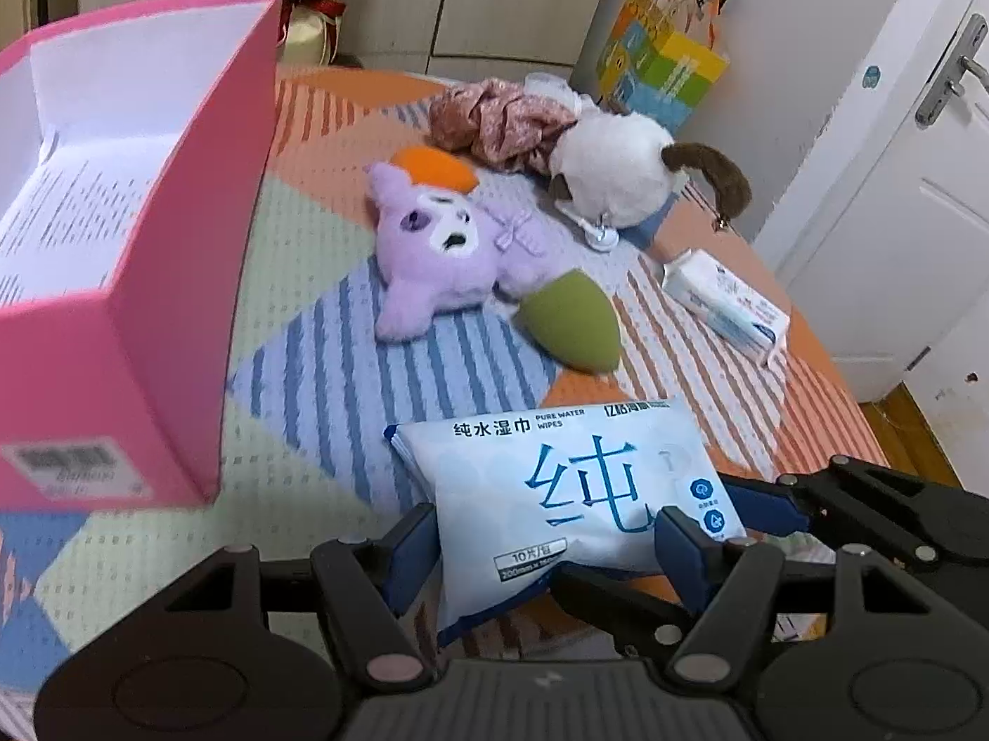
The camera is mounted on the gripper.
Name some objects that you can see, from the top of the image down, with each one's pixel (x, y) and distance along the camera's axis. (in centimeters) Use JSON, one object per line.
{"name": "pink scrunchie", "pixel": [506, 128], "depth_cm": 29.3}
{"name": "orange plush toy", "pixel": [424, 165], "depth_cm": 26.1}
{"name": "white plush toy", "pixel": [613, 171], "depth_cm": 27.6}
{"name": "purple plush toy", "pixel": [438, 250], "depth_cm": 22.7}
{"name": "green plush toy", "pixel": [571, 318], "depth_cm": 24.4}

